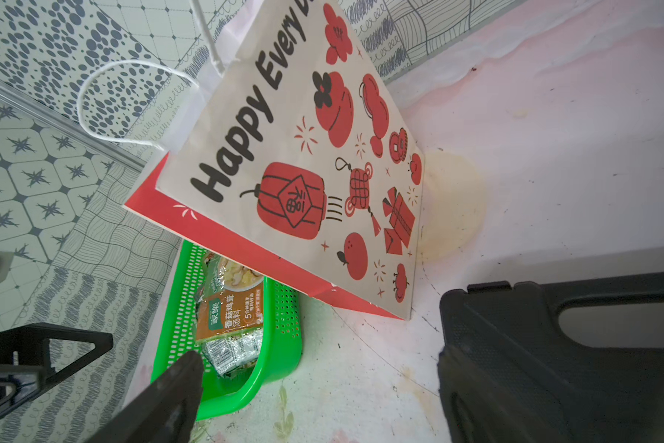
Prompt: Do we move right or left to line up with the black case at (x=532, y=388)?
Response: Hmm, right.

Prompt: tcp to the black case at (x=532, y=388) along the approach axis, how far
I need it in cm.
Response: Approx. 3.3 centimeters.

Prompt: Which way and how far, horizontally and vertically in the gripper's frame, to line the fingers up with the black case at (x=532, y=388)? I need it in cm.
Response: Shift 13.3 centimeters right and 6.9 centimeters down.

